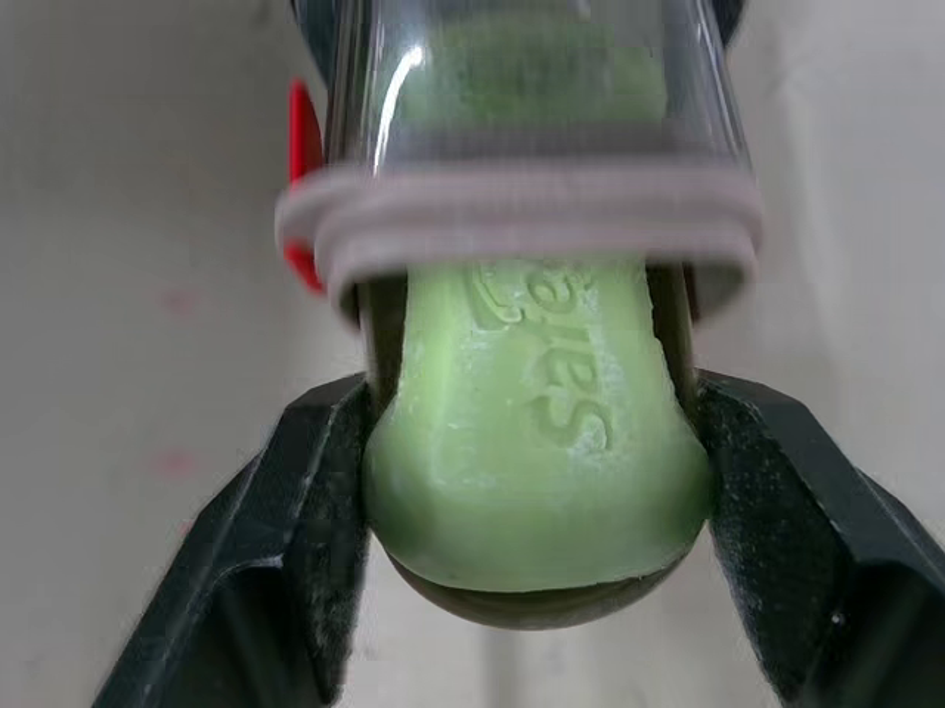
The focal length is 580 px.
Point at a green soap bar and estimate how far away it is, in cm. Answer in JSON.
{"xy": [536, 457], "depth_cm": 7.5}
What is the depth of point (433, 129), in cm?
8.1
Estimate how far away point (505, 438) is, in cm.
7.6
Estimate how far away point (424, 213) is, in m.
0.075
